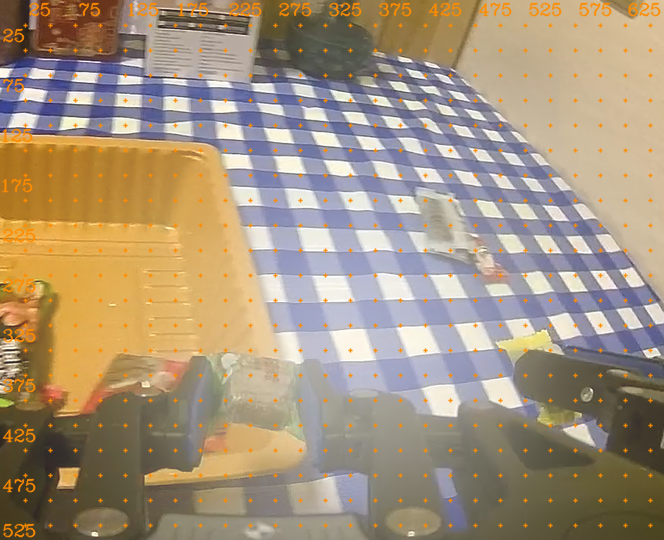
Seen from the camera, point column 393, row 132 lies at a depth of 0.638m.
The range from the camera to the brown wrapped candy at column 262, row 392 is 0.138m.
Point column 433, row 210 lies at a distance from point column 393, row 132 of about 0.175m.
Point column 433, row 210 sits 0.505m from the camera.
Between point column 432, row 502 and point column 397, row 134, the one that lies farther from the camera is point column 397, row 134.
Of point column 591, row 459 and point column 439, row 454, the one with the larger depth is point column 439, row 454.
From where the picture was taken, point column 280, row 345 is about 0.365m away.
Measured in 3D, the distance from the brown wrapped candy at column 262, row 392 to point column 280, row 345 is 0.229m.
